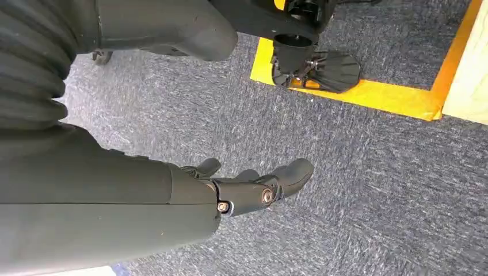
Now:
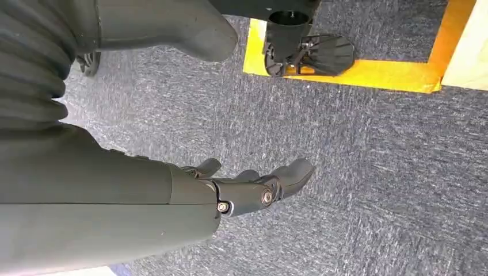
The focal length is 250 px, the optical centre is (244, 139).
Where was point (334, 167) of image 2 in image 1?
[329, 182]
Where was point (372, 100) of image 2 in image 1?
[372, 121]
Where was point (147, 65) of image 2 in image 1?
[157, 61]
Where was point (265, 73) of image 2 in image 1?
[271, 82]
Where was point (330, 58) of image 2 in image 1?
[335, 76]
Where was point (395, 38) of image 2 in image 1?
[401, 62]
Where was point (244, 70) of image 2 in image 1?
[251, 77]
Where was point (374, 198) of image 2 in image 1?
[365, 218]
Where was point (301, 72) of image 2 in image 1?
[306, 86]
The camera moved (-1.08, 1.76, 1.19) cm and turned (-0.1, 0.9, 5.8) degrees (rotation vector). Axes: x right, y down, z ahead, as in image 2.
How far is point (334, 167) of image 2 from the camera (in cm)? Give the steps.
Match in image 1: (329, 182)
Lens distortion: small
Without the rotation = (329, 182) rotated by (0.1, -0.9, -5.8) degrees = (328, 173)
Parallax in x = 328 - 334 = -6 px, too small to triangulate
Depth ≈ 67.6 cm
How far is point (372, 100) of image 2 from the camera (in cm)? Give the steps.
Match in image 1: (372, 121)
Lens distortion: small
Without the rotation = (372, 121) rotated by (0.1, -0.9, -5.8) degrees = (365, 108)
Parallax in y = 108 - 100 = 8 px, too small to triangulate
Depth ≈ 61.2 cm
